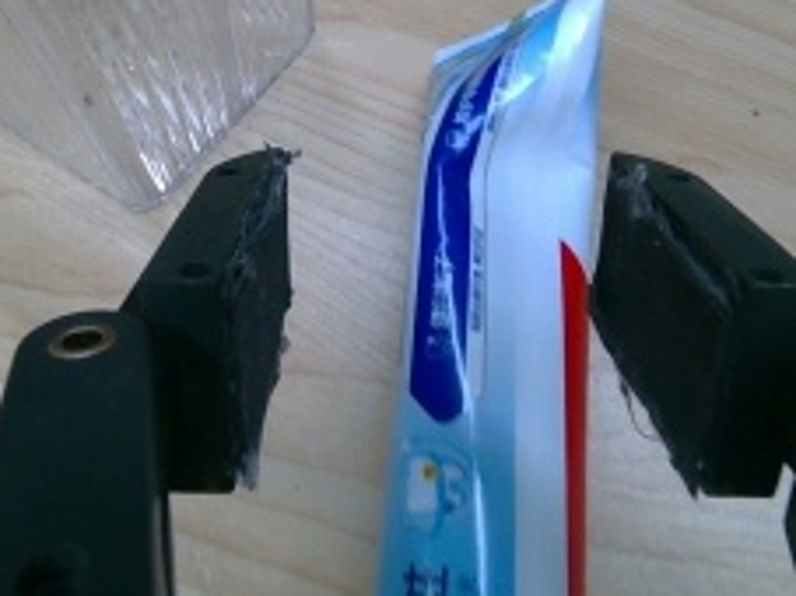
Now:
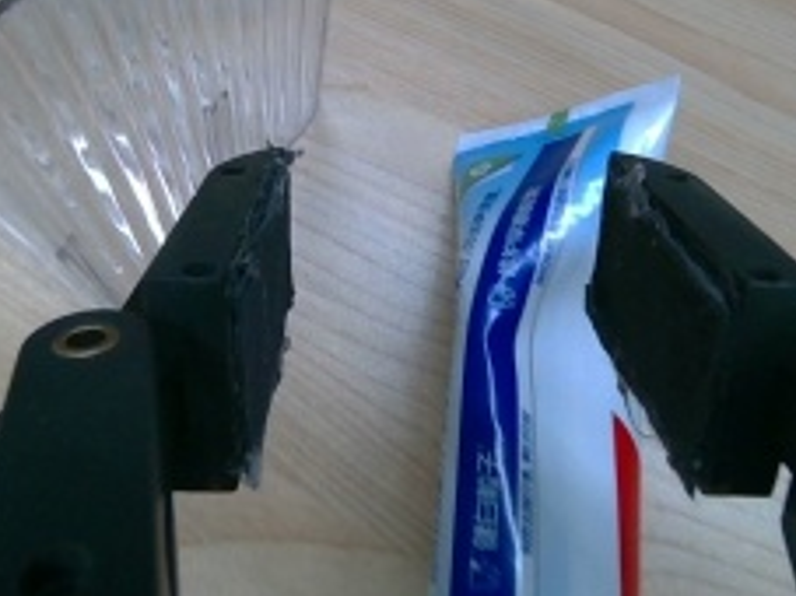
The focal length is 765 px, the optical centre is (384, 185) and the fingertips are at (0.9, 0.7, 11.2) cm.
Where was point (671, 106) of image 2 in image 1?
out of view
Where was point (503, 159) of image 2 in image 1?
[468, 56]
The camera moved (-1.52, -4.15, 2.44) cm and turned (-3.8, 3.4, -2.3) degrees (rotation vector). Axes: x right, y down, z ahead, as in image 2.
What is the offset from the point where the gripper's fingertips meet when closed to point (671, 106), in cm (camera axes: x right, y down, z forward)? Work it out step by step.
Same point in image 1: out of view, so can't triangulate
Depth ≈ 16.0 cm
Right of the camera = (x − centre x) × depth ÷ focal length = (671 − 384) × 16.0 ÷ 765 = 6.0 cm
Down from the camera = (y − centre y) × depth ÷ focal length = (106 − 185) × 16.0 ÷ 765 = -1.7 cm
From the fingertips = (right, down, depth) − fingertips = (6.0, -1.7, 16.0) − (0.9, 0.7, 11.2) = (5.1, -2.4, 4.8) cm
Would the fingertips close on that exact spot? no
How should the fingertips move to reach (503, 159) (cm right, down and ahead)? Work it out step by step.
Same point in image 1: (468, 56)
Lens distortion: small
Corrected for the turn = (468, 56) rotated by (3.8, -3.4, 2.3) degrees = (429, 7)
Shift in y = 7 − 159 = -152 px
Pixels from centre = 7 − 185 = -178 px
Depth = (focal length × move down − pixels from centre × move ahead) ÷ shift = (765 × (-4.15) − (-178) × 2.44) ÷ (-152) = (-3174.75 − (-434.32)) ÷ (-152) = -2740.43 ÷ (-152) = 18.0 cm
Right of the camera = (x − centre x) × depth ÷ focal length = (503 − 384) × 18.0 ÷ 765 = 2.8 cm
Down from the camera = (y − centre y) × depth ÷ focal length = (159 − 185) × 18.0 ÷ 765 = -0.6 cm
From the fingertips = (right, down, depth) − fingertips = (2.8, -0.6, 18.0) − (0.9, 0.7, 11.2) = (1.9, -1.3, 6.8) cm
Would the fingertips close on that exact spot? no
